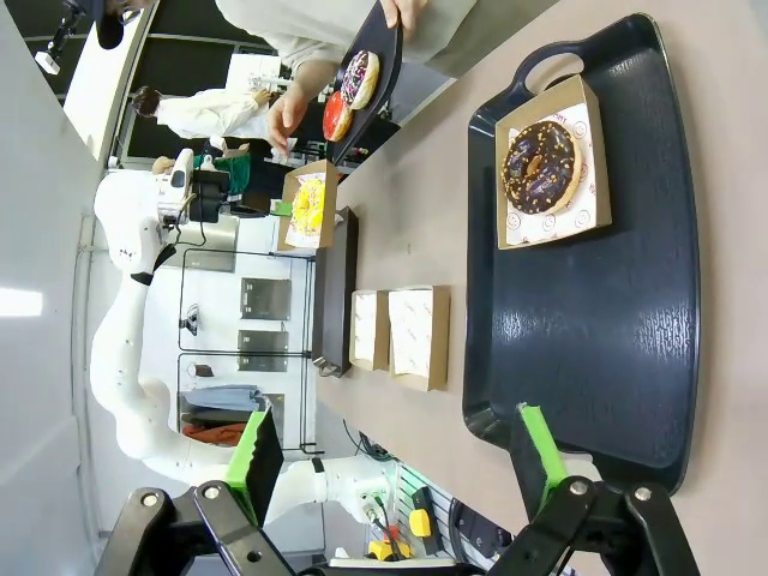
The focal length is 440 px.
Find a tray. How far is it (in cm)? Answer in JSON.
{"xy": [582, 323], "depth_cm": 36.0}
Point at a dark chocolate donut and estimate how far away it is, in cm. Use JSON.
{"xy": [543, 162], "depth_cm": 37.0}
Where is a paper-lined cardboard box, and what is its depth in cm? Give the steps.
Position in the image: (369, 330)
Endpoints: (369, 291), (369, 370)
Apparent size = 370 - 291 = 79 px
Actual size ~ 14.7 cm
Distance = focal length * actual size / apparent size = 440 * 14.7 / 79 = 81.9 cm
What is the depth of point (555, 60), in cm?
39.0
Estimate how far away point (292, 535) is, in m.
3.95
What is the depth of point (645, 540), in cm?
7.2
